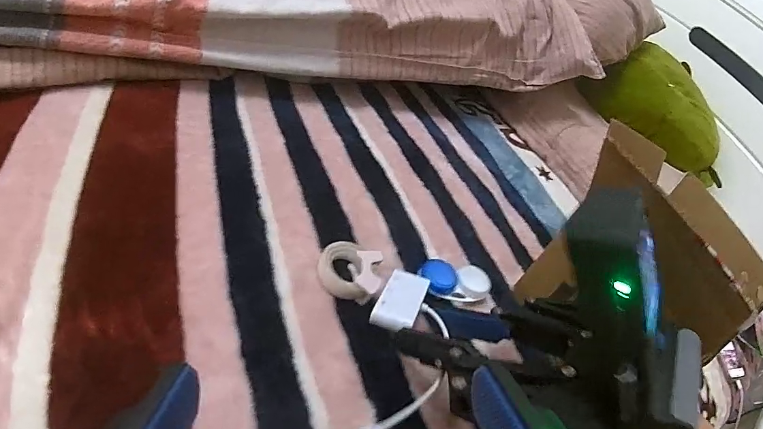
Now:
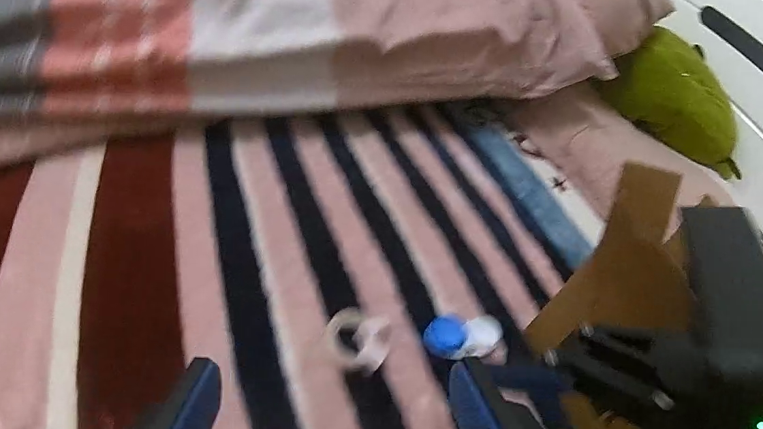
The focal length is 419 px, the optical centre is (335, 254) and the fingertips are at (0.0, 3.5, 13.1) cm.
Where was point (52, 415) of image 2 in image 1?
[30, 312]
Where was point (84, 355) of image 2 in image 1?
[72, 257]
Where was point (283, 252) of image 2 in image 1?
[281, 187]
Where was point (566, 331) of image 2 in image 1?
[551, 289]
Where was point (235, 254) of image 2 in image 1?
[233, 185]
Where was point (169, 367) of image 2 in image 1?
[160, 274]
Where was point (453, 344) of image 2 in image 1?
[444, 286]
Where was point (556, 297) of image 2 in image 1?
[541, 257]
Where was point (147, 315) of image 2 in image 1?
[142, 226]
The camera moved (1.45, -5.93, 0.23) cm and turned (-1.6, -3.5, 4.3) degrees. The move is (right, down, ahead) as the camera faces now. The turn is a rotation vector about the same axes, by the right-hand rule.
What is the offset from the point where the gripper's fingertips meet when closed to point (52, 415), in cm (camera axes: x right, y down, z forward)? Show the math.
Match in image 1: (30, 312)
Lens distortion: too large to triangulate
Depth ≈ 19.9 cm
Right of the camera ≈ -17.3 cm
Down from the camera ≈ 9.8 cm
From the fingertips = (right, down, depth) - fingertips = (-17.3, 9.8, 19.9) - (0.0, 3.5, 13.1) = (-17.3, 6.3, 6.8) cm
Between the fingers? no
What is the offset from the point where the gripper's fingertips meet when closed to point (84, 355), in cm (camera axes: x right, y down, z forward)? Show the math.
Match in image 1: (72, 257)
Lens distortion: too large to triangulate
Depth ≈ 23.2 cm
Right of the camera ≈ -16.4 cm
Down from the camera ≈ 6.6 cm
From the fingertips = (right, down, depth) - fingertips = (-16.4, 6.6, 23.2) - (0.0, 3.5, 13.1) = (-16.4, 3.1, 10.1) cm
Between the fingers? no
